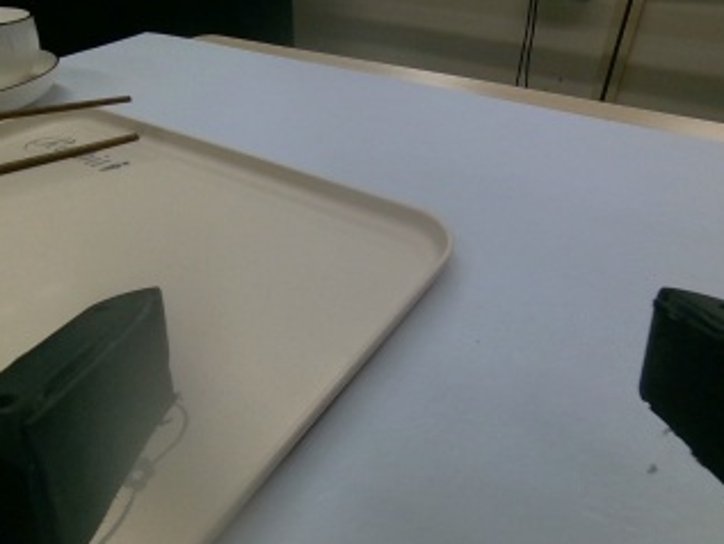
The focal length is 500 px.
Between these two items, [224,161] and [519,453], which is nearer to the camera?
[519,453]

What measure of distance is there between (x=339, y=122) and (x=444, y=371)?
26.8 cm

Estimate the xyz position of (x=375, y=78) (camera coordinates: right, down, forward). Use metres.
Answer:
(0.014, -0.193, 0.496)

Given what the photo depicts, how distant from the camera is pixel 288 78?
49.8 centimetres

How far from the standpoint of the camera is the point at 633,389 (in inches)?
7.64

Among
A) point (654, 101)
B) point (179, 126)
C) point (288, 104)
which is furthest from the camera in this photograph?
point (654, 101)

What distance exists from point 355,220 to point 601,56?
135.1 cm

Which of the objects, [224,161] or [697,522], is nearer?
[697,522]

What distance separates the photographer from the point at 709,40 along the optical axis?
1209mm

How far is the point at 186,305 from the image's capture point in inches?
9.13

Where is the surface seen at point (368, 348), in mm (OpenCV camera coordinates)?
(3, 31, 202)

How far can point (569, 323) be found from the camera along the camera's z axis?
0.22m

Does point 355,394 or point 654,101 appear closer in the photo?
point 355,394

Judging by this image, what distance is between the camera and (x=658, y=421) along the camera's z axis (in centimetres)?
18.3

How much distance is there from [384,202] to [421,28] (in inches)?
55.64

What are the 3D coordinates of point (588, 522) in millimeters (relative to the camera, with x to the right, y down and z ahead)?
(71, 79, 155)

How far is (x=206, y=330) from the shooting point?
0.720 ft

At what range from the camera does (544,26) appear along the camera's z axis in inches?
53.64

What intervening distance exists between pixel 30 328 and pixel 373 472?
0.552 ft

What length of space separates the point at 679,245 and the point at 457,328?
144 millimetres

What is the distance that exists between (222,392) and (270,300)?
0.178ft

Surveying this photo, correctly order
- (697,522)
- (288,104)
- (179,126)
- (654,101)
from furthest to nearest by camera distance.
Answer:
(654,101) > (288,104) > (179,126) > (697,522)

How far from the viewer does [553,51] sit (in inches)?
54.51
